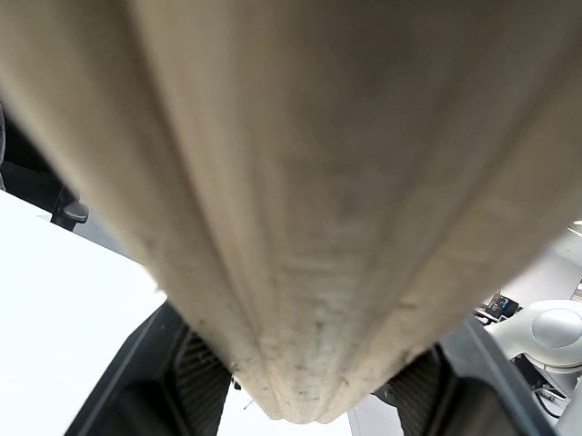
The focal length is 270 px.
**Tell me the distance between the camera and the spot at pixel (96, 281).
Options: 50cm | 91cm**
50cm

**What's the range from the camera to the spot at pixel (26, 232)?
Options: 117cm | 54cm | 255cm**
54cm

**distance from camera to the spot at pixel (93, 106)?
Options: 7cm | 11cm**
7cm

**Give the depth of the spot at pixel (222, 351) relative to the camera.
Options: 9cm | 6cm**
6cm

